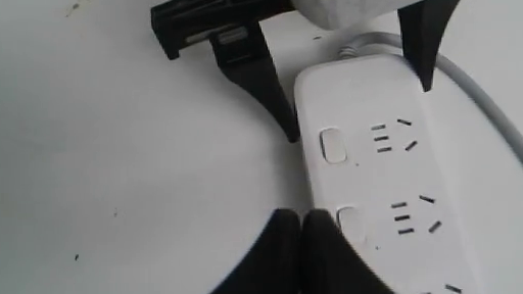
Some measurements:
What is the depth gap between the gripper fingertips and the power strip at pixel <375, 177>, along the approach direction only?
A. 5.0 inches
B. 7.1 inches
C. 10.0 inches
A

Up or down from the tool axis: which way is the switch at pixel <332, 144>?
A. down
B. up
A

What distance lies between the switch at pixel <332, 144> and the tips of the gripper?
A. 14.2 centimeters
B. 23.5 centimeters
A

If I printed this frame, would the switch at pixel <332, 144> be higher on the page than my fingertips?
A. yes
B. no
A

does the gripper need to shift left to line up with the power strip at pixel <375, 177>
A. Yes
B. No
B

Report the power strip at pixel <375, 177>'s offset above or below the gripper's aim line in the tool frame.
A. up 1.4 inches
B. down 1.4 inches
B

